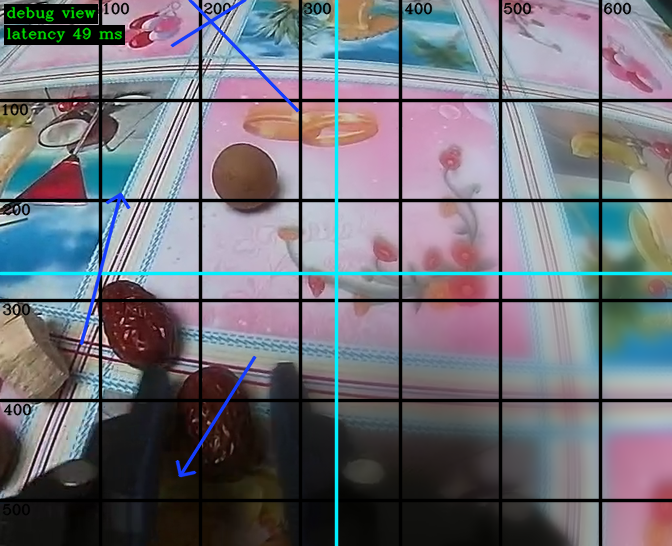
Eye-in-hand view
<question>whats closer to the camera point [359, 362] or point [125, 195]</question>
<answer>point [359, 362]</answer>
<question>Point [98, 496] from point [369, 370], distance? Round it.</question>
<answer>8 cm</answer>
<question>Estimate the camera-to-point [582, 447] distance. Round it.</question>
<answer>12 cm</answer>
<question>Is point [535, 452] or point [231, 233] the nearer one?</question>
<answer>point [535, 452]</answer>
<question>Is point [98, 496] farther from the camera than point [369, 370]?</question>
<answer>no</answer>
